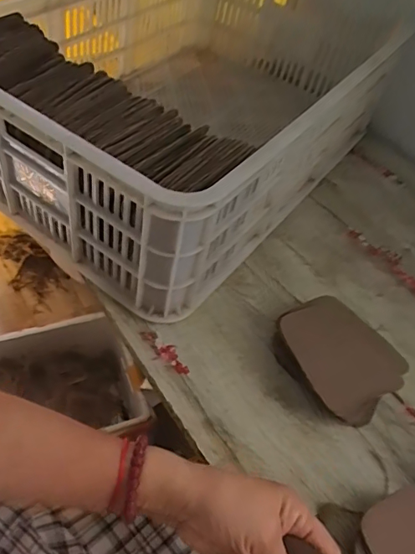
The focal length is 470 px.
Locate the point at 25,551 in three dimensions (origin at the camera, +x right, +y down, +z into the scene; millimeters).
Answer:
(-148, 221, 382)

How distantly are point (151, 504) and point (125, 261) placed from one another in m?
0.255

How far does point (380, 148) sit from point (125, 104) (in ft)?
1.846

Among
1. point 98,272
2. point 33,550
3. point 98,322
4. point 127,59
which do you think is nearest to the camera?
point 33,550

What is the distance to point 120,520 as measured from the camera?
0.434m

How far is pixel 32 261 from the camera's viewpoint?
4.331 feet

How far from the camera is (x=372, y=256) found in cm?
69.5

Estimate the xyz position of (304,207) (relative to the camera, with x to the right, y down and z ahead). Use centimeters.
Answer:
(14.6, -10.7, 73.4)

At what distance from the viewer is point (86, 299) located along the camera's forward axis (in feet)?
4.191

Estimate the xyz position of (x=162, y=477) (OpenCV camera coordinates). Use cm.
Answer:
(-3.3, 14.2, 34.5)

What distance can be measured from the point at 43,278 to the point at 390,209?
0.925 metres

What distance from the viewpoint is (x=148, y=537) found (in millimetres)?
426

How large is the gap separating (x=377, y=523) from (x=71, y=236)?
41.8 cm

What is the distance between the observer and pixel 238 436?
0.486m

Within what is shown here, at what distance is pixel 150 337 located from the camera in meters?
0.544

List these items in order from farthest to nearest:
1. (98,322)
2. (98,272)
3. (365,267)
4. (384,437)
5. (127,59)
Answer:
(98,322), (127,59), (365,267), (98,272), (384,437)

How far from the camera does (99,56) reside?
83.0cm

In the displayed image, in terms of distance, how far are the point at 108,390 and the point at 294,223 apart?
60.9 cm

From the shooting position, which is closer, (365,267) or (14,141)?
(14,141)

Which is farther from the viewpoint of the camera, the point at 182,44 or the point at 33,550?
the point at 182,44

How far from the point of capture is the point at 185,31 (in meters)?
0.992

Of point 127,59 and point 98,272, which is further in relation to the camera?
point 127,59

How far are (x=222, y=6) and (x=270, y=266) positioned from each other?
65.0 cm
